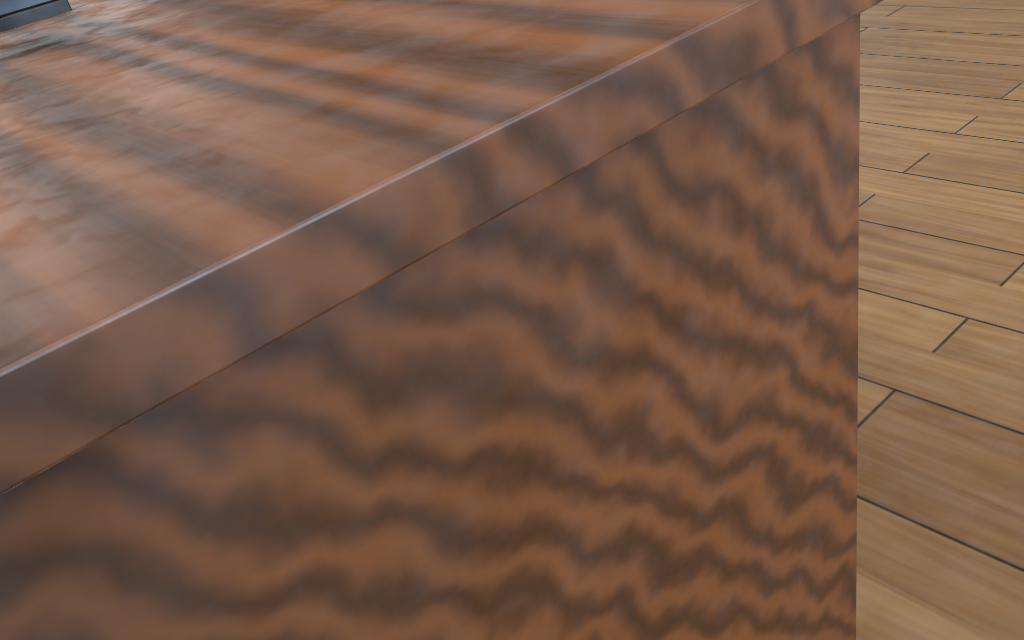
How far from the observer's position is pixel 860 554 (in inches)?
45.62

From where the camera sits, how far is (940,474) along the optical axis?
124.8cm

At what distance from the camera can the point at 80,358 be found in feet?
0.865

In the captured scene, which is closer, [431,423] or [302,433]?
[302,433]

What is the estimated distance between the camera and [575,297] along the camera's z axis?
0.446 m

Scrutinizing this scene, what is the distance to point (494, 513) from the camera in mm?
451

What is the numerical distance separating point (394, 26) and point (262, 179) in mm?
219

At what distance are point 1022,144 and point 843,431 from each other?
1.688 m

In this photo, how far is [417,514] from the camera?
1.362 ft

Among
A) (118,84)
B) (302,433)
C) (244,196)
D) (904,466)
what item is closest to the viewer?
(244,196)

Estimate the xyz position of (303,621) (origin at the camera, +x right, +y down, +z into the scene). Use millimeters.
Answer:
(-89, 129, 388)

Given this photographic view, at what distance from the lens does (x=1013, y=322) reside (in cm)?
150.2

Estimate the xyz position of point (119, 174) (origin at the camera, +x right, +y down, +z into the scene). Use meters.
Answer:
(-0.166, -0.062, 0.384)

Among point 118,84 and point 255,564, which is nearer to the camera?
point 255,564

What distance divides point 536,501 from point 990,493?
0.971 m

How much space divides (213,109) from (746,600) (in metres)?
0.495

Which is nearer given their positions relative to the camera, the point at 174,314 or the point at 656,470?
the point at 174,314

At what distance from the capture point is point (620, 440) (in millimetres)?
504

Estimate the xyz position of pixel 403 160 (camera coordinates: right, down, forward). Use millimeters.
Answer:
(-40, -58, 331)

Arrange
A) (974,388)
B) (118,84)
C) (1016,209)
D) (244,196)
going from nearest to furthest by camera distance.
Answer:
(244,196)
(118,84)
(974,388)
(1016,209)

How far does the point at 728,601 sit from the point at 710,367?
0.203m

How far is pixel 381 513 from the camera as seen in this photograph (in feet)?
1.313

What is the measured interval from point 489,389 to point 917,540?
0.941m
